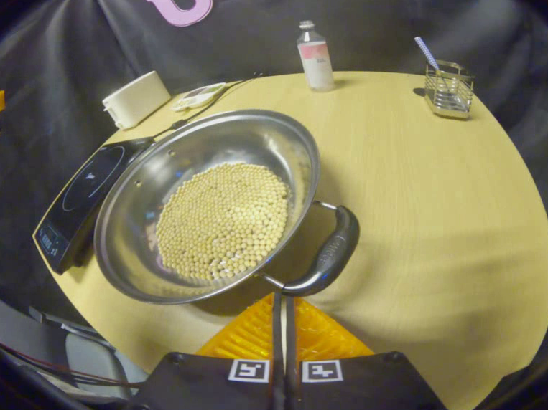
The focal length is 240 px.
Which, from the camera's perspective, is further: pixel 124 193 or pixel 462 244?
pixel 124 193

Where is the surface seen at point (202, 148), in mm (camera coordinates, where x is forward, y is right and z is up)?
(322, -106, 96)

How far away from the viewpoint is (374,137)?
314 mm

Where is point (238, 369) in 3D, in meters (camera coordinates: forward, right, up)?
(0.061, -0.014, -0.066)

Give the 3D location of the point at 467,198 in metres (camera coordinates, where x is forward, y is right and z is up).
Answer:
(0.205, 0.231, 0.008)

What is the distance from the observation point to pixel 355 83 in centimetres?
46.1

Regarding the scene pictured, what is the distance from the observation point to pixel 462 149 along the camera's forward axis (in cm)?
25.3

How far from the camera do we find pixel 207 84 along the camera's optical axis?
72.2 cm

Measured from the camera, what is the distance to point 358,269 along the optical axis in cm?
19.9

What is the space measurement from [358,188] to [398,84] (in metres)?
0.393

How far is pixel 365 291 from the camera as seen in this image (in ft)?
0.600

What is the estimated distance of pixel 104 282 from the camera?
0.845ft

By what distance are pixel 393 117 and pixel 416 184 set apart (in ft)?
0.591

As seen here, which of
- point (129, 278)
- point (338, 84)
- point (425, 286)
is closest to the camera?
point (425, 286)

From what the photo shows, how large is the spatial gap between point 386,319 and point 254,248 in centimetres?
14.8

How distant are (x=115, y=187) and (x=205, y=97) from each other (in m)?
0.452

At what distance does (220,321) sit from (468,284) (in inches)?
9.69

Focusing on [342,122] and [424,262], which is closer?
[424,262]

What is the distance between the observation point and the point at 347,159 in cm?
29.8

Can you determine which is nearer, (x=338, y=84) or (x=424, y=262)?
(x=424, y=262)

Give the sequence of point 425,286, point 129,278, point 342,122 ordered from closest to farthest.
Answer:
point 425,286 → point 129,278 → point 342,122

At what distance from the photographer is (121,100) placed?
54.9 cm
